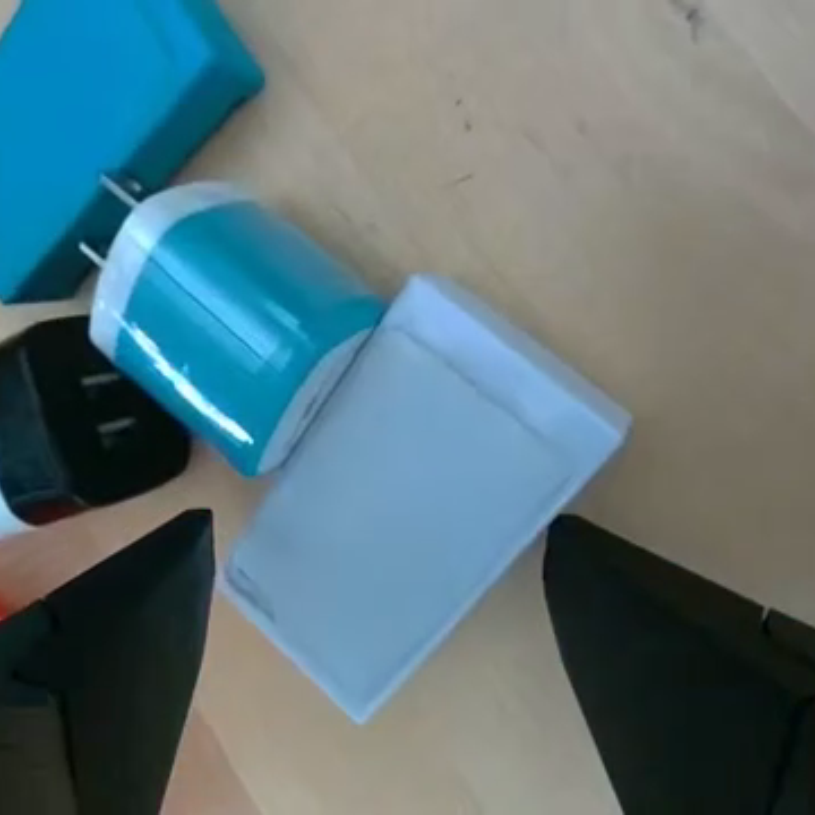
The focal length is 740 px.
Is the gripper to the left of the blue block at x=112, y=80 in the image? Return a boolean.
False
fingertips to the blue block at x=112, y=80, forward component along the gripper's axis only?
3.6 centimetres
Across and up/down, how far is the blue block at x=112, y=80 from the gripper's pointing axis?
Left: 4.3 centimetres / up: 6.6 centimetres
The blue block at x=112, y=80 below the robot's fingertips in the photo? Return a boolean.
False
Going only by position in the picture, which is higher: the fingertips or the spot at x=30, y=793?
The fingertips
